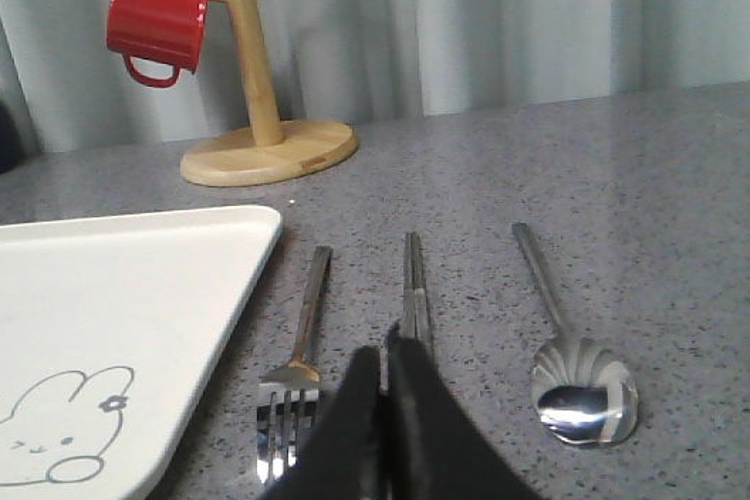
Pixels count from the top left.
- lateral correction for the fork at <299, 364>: left
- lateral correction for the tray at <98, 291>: left
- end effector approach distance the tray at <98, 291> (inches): 9.9
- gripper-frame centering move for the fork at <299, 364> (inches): left 1.4; down 3.5
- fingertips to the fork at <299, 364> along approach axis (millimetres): 143
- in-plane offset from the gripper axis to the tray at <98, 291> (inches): left 6.3; down 4.4
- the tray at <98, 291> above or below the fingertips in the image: above
